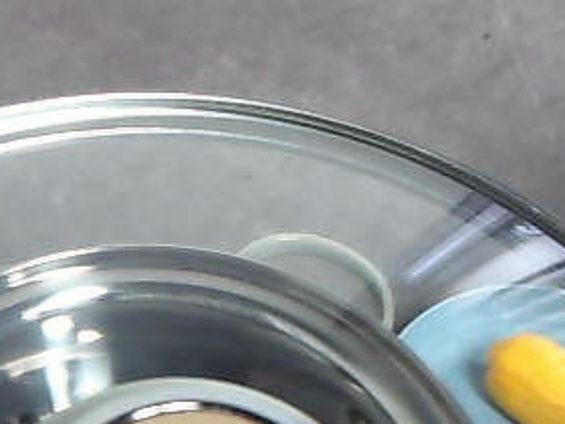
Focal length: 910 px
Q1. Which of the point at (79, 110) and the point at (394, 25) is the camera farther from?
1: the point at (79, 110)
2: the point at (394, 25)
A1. 2

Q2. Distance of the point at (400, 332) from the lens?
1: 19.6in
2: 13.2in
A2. 1

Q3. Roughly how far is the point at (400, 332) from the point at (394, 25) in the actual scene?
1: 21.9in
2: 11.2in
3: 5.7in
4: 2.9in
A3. 2

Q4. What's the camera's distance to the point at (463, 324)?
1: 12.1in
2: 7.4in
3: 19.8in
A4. 3

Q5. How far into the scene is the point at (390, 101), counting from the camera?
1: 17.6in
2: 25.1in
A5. 2

